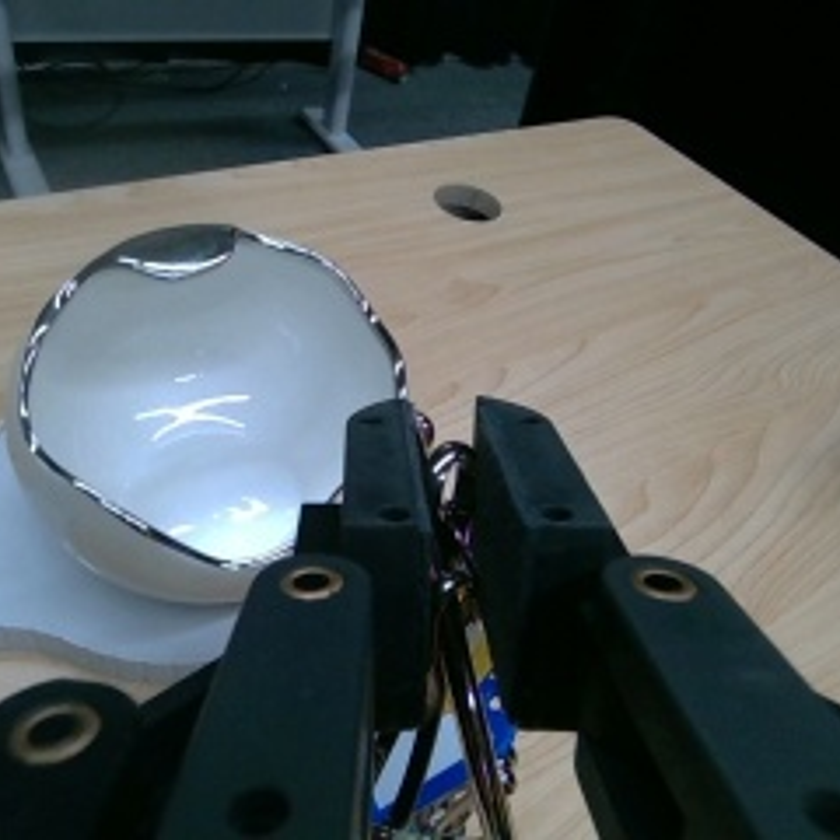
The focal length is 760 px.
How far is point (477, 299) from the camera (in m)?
0.462
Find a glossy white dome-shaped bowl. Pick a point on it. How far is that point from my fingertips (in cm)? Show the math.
Where the fingertips would meet: pixel (432, 471), depth ~ 11.4 cm
Glossy white dome-shaped bowl: pixel (211, 351), depth ~ 31.3 cm
Ahead = object depth - fingertip depth = 31.3 - 11.4 = 19.9 cm
Right of the fingertips ~ -7.4 cm
Down from the fingertips ~ -3.6 cm
Distance = sqrt(ahead**2 + right**2 + down**2) = sqrt(19.9**2 + (-7.4)**2 + (-3.6)**2) = 21.5 cm
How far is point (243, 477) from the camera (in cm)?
29.6
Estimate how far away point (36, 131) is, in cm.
171.8
